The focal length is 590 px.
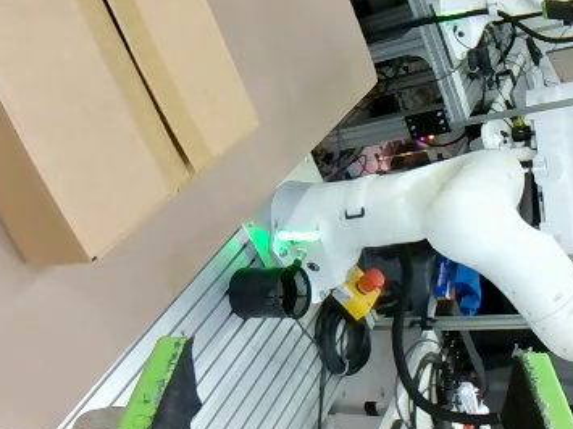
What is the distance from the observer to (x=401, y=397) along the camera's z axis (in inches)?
41.71

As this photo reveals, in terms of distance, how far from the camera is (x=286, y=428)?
3.121 feet

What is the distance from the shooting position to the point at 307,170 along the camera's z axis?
1044mm

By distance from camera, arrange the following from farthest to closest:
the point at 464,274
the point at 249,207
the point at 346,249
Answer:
the point at 464,274
the point at 346,249
the point at 249,207

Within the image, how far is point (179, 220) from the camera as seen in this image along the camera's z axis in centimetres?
63.6

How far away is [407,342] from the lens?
1.17 m

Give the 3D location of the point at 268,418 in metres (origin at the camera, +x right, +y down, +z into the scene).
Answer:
(-0.032, 0.334, 0.924)

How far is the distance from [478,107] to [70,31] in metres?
1.78

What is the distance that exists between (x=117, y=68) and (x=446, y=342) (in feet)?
3.27

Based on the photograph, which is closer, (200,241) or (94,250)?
(94,250)

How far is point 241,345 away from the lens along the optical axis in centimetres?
89.7

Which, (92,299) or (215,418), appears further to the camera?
(215,418)

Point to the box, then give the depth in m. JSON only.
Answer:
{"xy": [83, 44], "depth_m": 0.427}

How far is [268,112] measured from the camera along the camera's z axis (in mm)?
775

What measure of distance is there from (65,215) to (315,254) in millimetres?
586

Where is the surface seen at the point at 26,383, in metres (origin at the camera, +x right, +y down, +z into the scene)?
(-0.228, 0.146, 0.465)

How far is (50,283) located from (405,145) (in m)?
1.92

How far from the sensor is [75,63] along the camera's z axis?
419 mm
